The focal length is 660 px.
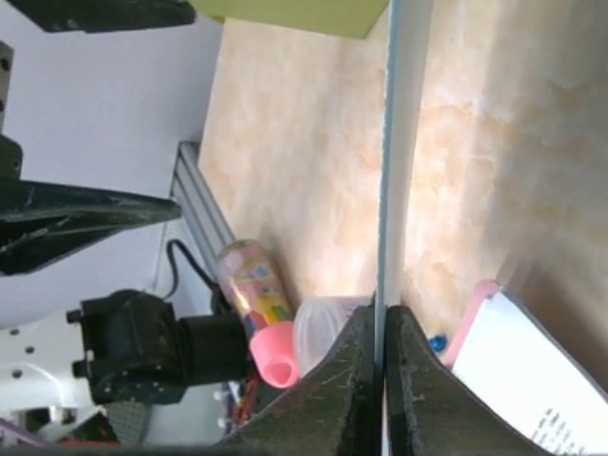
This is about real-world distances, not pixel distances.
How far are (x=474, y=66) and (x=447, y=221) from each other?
0.089 meters

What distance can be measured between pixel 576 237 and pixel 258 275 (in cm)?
31.7

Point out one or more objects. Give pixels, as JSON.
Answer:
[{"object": "board", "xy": [396, 67]}]

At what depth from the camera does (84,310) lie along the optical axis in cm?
56.0

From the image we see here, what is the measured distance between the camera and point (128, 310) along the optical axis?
56.4 cm

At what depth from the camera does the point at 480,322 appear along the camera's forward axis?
1.031ft

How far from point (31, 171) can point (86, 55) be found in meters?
0.152

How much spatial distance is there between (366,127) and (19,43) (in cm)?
42.6

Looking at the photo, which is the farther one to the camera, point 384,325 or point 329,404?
point 384,325

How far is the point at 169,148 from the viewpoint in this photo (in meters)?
0.839

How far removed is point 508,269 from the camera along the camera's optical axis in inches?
12.88

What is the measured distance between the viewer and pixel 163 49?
2.493 feet

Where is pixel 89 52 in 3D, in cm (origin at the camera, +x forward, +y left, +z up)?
(73.3, 22.2, 18.5)

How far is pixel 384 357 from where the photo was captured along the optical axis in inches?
4.37

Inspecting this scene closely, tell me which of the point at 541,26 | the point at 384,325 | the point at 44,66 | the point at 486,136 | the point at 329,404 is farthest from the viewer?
the point at 44,66

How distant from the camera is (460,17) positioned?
358 millimetres

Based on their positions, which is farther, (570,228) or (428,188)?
(428,188)

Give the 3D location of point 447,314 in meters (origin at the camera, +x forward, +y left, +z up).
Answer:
(0.375, -0.084, -0.050)
